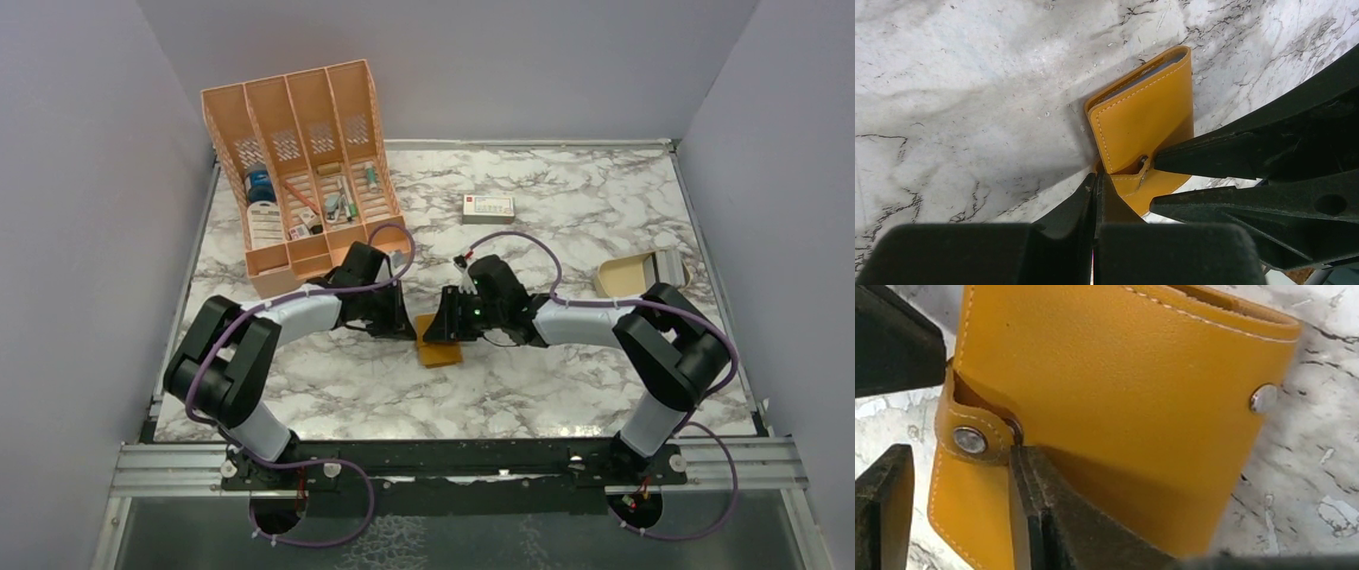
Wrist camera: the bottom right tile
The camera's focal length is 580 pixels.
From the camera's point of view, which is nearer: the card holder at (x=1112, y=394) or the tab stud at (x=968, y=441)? The card holder is closer.
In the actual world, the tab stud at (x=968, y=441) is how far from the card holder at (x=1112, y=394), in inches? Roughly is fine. roughly 2 inches
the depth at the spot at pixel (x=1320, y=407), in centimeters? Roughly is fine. Close to 13 centimeters.
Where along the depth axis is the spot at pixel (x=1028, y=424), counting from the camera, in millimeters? 145 millimeters or so.
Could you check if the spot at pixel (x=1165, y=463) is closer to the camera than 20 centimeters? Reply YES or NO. YES
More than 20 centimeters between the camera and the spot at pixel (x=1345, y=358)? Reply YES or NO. NO
